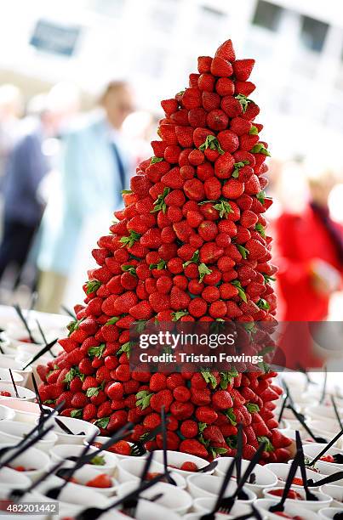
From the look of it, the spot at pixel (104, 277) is 1.92 meters from the camera.
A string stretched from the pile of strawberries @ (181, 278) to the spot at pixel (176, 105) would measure 0.31 meters.
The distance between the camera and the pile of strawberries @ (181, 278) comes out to 1.86 meters.
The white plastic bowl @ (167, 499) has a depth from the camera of 1.67 meters.
